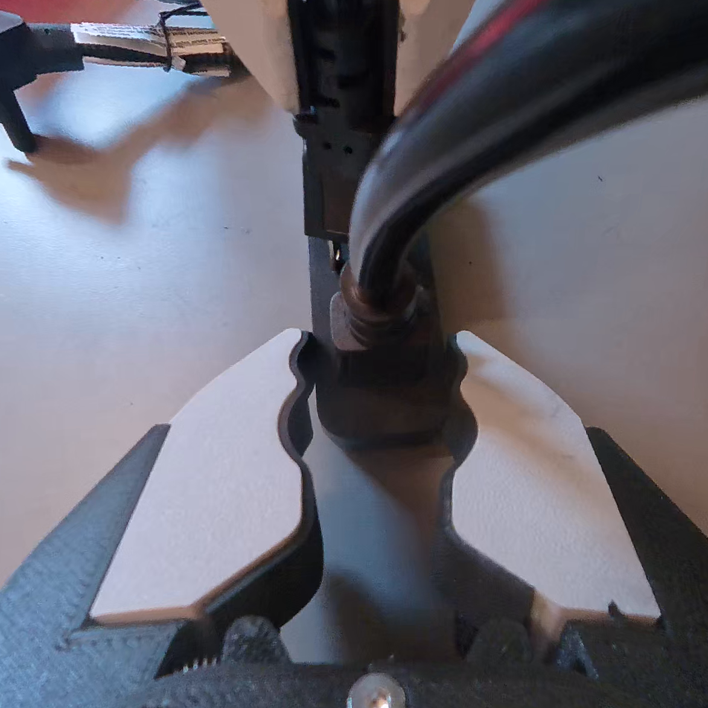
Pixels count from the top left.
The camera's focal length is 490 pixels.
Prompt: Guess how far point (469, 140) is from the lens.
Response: 4.1 cm

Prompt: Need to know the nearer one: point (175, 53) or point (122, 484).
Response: Point (122, 484)

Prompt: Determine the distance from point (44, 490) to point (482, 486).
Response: 14.5 cm

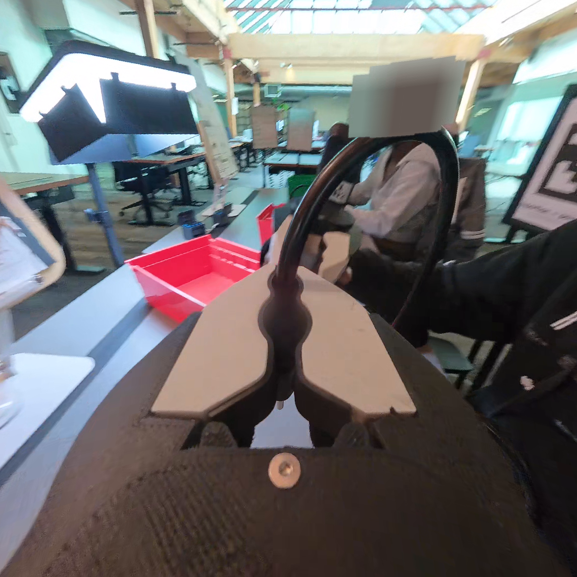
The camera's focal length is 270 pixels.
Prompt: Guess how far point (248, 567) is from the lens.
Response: 3.9 cm

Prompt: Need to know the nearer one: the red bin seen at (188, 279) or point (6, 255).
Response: Point (6, 255)

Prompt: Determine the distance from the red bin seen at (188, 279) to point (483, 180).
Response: 107.3 cm

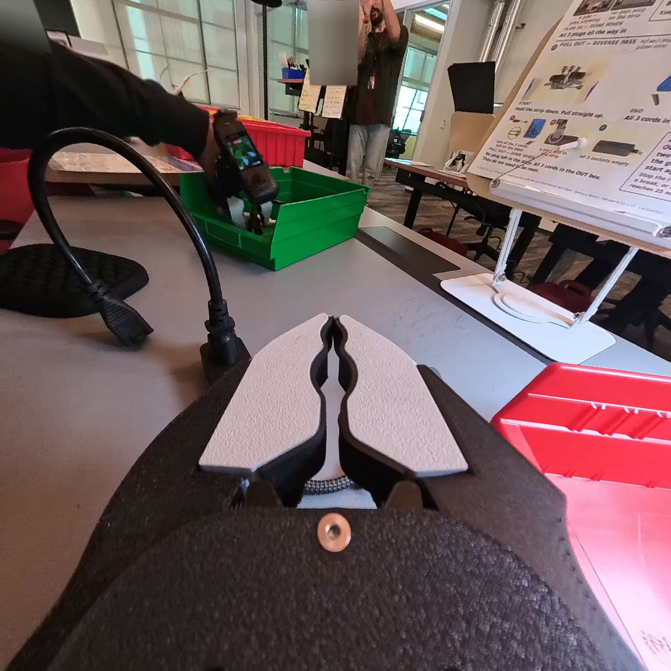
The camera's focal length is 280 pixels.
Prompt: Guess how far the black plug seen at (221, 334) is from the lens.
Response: 23.1 cm

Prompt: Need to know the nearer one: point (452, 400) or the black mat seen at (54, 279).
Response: Point (452, 400)

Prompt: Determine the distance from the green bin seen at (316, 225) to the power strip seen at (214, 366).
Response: 31.8 cm

